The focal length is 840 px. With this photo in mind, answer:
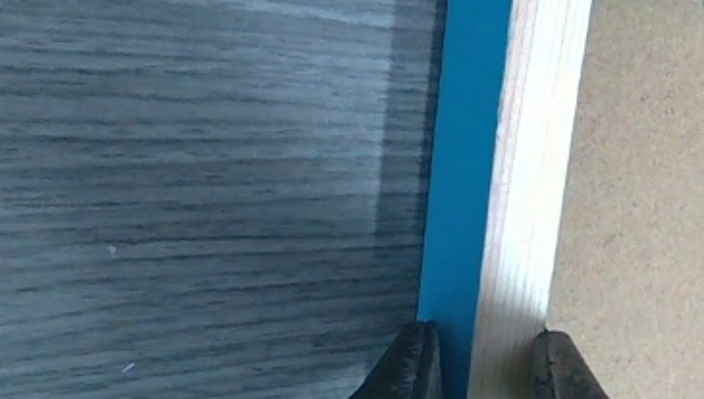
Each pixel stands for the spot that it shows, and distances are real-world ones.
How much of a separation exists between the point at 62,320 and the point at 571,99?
3.35 inches

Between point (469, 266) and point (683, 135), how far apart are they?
52mm

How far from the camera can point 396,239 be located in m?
0.147

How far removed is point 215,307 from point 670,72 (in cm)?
9.0

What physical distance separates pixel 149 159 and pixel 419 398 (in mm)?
53

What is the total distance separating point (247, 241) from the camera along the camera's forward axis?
0.137 m

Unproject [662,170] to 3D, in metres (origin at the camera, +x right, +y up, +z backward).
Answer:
(0.060, 0.006, -0.153)

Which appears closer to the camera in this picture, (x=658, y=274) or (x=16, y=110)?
(x=16, y=110)

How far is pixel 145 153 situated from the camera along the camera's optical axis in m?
0.127

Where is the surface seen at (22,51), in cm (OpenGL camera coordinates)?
(-4.2, 1.9, -11.8)

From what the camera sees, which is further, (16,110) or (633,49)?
(633,49)

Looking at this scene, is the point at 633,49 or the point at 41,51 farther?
the point at 633,49

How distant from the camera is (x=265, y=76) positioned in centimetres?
13.1

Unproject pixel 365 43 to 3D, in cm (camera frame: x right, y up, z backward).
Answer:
(0.3, 2.5, -13.5)

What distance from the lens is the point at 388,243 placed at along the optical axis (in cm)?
14.7

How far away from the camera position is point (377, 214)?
14.4cm

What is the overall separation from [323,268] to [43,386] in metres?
0.045

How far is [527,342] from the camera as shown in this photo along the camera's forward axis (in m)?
0.142

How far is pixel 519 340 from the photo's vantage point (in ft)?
0.463

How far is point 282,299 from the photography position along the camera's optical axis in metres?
0.142

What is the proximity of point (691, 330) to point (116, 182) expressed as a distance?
117 millimetres
